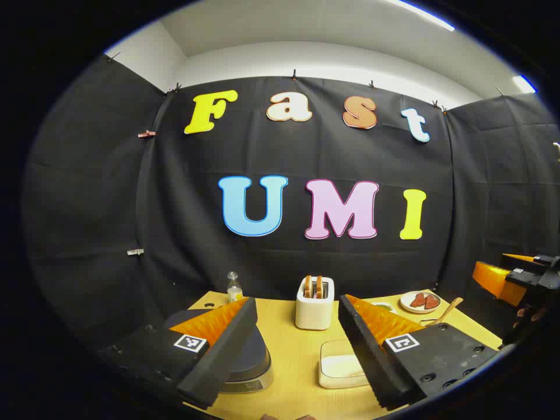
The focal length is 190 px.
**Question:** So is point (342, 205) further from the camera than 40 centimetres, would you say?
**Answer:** yes

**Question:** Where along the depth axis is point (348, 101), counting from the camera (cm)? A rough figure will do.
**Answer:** 80 centimetres

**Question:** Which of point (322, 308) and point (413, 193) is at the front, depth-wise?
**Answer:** point (322, 308)

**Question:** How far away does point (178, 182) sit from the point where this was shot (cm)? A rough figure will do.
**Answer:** 86 centimetres

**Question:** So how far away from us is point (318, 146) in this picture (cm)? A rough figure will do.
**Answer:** 82 centimetres

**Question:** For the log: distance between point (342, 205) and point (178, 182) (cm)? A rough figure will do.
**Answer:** 82 centimetres

